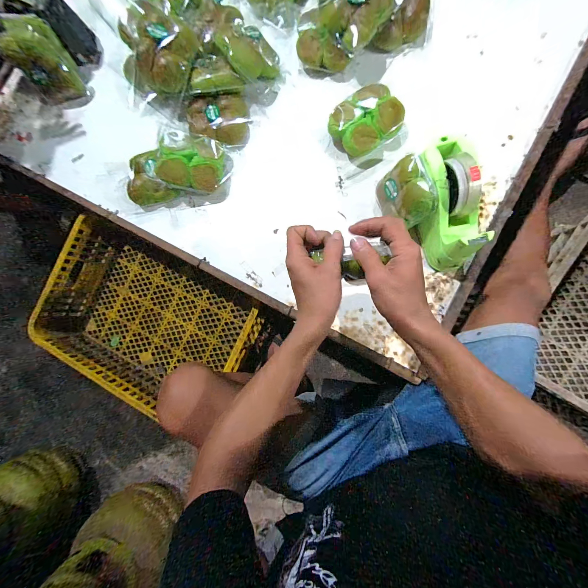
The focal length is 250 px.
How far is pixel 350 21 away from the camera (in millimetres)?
448

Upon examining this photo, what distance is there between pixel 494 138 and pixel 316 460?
66.2 cm

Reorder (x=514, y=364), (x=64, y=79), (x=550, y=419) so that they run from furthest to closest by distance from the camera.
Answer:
(x=64, y=79) → (x=514, y=364) → (x=550, y=419)

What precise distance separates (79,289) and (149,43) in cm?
71.3

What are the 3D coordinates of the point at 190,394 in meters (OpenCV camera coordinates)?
(-0.159, 0.155, 0.384)

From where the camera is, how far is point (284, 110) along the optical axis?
0.528 meters

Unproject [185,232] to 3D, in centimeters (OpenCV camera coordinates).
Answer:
(-23.1, -13.0, 53.1)

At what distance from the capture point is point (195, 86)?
49.6 cm

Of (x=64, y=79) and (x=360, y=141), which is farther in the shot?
(x=64, y=79)

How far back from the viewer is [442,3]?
48.9cm

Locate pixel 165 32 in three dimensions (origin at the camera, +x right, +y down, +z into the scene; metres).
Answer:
(-0.233, -0.476, 0.455)

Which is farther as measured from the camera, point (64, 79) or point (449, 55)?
point (64, 79)

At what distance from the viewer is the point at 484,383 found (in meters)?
0.255

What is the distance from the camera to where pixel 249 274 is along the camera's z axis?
508mm

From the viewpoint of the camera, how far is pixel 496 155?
470mm

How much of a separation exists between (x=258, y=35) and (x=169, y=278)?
663mm

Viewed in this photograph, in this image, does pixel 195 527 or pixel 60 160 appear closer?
pixel 195 527

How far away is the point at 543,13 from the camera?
1.571ft

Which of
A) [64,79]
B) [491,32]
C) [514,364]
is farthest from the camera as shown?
[64,79]

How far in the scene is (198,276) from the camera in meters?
0.803

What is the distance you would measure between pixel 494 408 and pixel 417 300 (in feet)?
0.421

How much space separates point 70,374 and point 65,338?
0.141 meters

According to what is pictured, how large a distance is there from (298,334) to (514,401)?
0.225m
